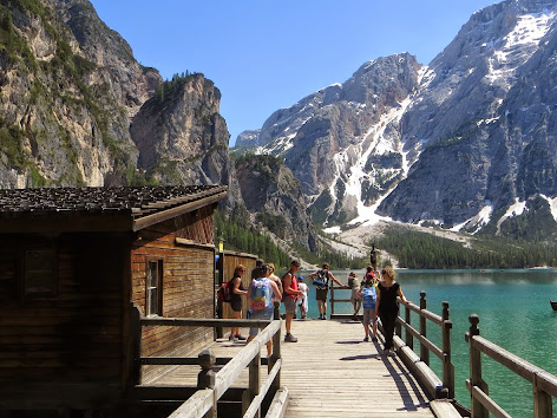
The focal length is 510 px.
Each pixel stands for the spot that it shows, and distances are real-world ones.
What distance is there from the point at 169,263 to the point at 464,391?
12748 mm

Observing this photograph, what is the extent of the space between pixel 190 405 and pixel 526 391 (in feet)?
63.7

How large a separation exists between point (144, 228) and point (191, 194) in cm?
281

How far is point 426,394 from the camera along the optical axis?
9.09 meters

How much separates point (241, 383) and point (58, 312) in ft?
12.4

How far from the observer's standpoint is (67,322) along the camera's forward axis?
10010mm

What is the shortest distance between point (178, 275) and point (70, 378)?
408 centimetres

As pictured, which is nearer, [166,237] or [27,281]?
[27,281]

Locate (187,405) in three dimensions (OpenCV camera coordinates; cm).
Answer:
(-64, 138, 363)

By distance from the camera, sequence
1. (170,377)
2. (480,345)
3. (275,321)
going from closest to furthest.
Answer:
1. (480,345)
2. (275,321)
3. (170,377)

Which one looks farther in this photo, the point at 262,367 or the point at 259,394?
the point at 262,367

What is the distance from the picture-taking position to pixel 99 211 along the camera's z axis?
940 centimetres

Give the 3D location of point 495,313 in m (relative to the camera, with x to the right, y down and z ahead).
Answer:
(21.97, 10.61, 50.91)

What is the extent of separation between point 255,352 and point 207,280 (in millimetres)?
10262

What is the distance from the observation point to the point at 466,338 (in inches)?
280

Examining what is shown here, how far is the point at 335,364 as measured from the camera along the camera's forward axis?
12.0 m

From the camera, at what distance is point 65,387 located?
32.5 ft

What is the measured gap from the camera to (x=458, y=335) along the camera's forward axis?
34.2 metres

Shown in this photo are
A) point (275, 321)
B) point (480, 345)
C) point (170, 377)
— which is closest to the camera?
point (480, 345)

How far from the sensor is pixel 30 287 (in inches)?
400

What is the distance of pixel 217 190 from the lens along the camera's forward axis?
1563cm

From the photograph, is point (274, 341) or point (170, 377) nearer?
point (274, 341)

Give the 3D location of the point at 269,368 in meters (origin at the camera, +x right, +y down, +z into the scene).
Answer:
(-0.15, 2.71, 8.67)
